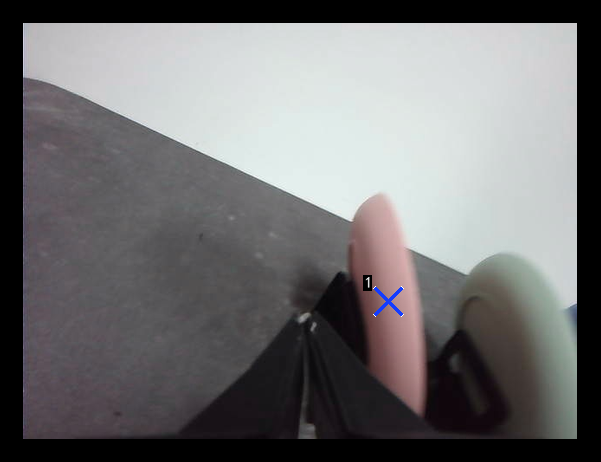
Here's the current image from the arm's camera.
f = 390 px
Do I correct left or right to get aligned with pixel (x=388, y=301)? right
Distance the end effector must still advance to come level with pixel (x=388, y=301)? 136mm
